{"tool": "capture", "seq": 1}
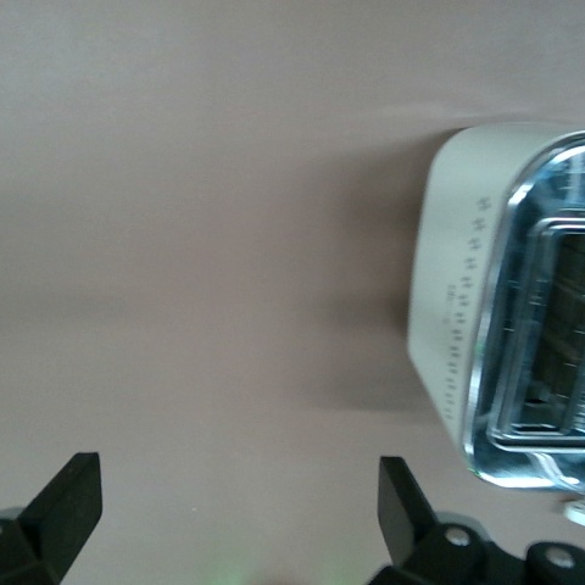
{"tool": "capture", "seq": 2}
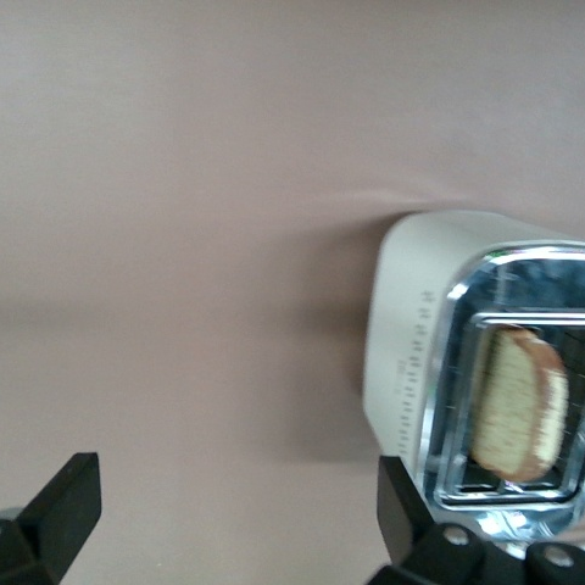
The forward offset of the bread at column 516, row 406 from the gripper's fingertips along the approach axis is 0.151m.
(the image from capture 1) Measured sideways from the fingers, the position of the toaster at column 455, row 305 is 0.143m to the right.
